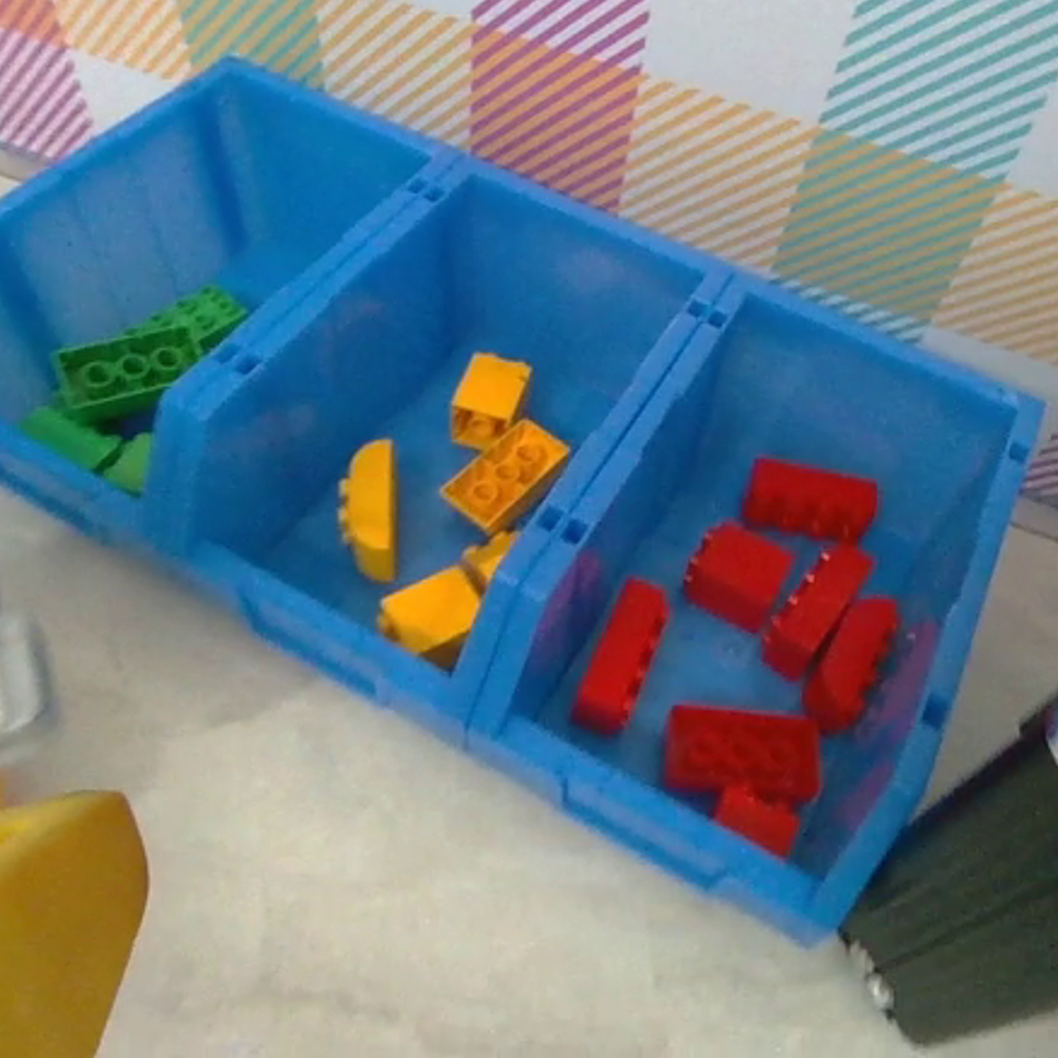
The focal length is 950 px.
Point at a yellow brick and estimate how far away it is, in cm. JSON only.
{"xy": [506, 479], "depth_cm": 47.7}
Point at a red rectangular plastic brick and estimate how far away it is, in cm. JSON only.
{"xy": [619, 660], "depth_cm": 40.9}
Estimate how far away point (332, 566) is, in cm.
45.8
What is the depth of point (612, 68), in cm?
45.3
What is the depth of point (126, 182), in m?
0.48
